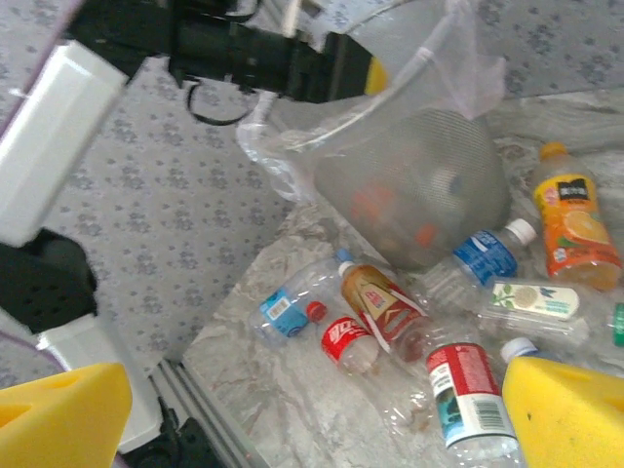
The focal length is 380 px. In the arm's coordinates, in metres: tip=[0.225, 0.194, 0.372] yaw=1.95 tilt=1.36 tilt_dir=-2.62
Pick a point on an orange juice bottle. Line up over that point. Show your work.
Orange juice bottle: at (581, 253)
Where the gripper would land: below the image
Error right in the image ≈ 0.124 m
Error up in the image ≈ 0.221 m
Image right, in the arm's axes = (cos(yaw), sin(yaw)) = (cos(1.95), sin(1.95)) = (-0.370, 0.929)
Image up, in the arm's axes = (-sin(yaw), cos(yaw)) = (-0.929, -0.370)
Move = error right * image right + error up * image up = 0.124 * (-0.370, 0.929) + 0.221 * (-0.929, -0.370) = (-0.251, 0.033) m
New position = tip + move = (0.225, 0.194) + (-0.251, 0.033) = (-0.026, 0.227) m
Length of the move = sqrt((-0.251)^2 + 0.033^2) = 0.253 m
Already lined up (within 0.02 m)? 0.253 >= 0.02, so no
